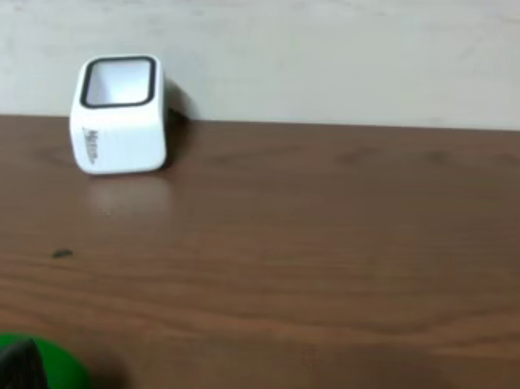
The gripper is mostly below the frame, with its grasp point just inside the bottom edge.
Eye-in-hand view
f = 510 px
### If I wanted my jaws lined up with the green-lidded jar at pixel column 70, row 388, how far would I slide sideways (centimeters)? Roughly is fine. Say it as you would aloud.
eleven centimetres left

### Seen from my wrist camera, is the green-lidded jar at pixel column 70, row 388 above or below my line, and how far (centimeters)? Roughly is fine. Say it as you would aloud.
eleven centimetres down

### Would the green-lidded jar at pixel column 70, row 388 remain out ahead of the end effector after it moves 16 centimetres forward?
no

